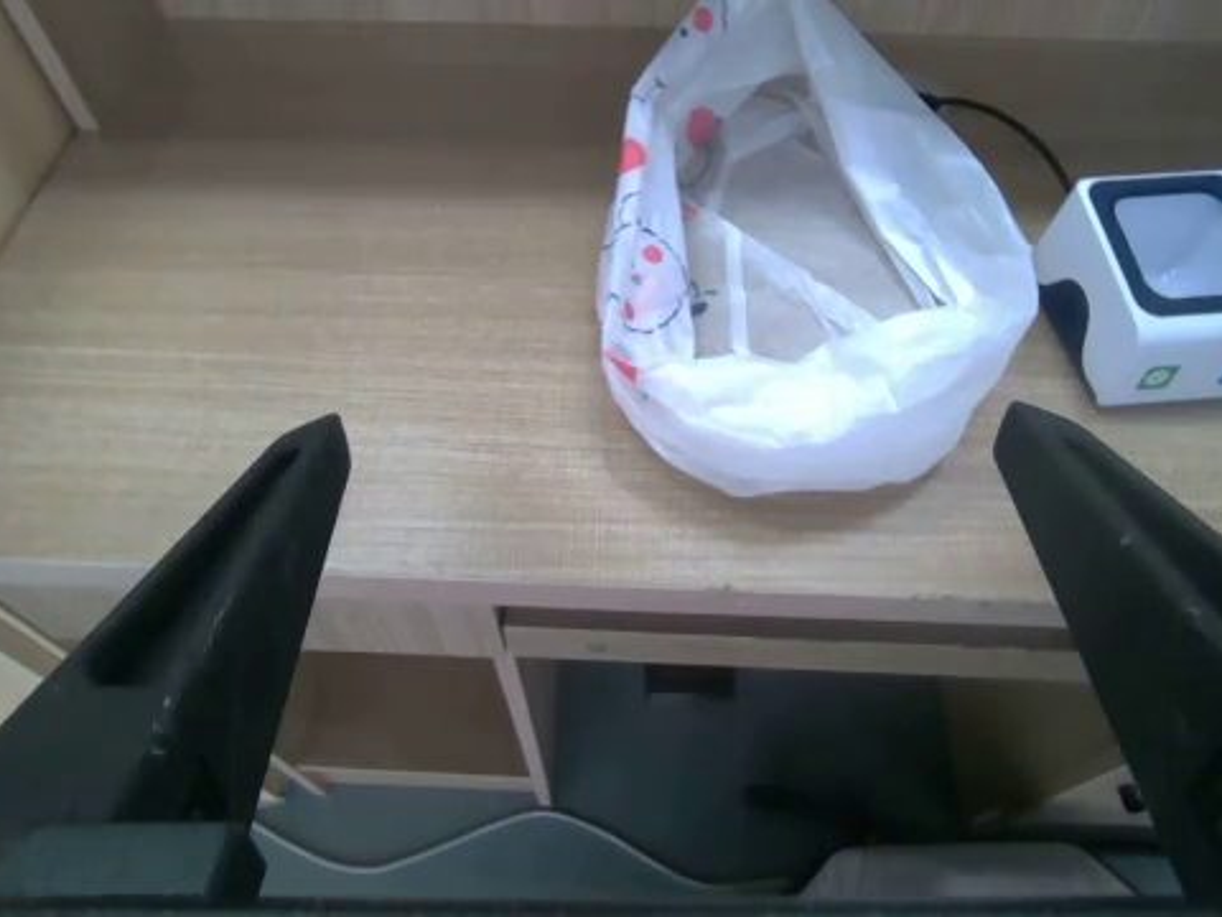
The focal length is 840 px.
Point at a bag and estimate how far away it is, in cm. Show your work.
Position in the image: (821, 284)
Endpoints: (604, 248), (1029, 248)
Span in pixels = 1029 - 604 = 425 px
True span ≈ 23.0 cm
Distance from the camera = focal length * true span / span in pixels = 840 * 23.0 / 425 = 45.5 cm
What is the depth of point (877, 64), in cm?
50.0
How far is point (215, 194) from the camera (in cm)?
53.1
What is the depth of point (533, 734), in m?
0.73
